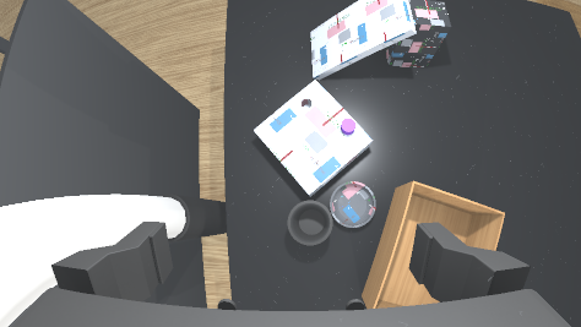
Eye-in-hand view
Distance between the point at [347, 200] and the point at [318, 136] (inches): 4.7
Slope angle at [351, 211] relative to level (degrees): 0
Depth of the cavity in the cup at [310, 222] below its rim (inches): 2.1
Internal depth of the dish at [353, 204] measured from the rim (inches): 0.6
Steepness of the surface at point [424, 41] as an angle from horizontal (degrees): 90
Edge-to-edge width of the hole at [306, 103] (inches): 0.7
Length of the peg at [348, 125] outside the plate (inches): 0.7
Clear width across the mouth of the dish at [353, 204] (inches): 2.8
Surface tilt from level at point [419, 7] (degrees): 0
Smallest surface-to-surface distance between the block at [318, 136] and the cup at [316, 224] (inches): 0.4
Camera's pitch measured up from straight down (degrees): 12
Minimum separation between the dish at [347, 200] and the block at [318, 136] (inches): 0.7
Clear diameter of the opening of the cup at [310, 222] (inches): 2.4
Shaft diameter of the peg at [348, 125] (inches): 0.9
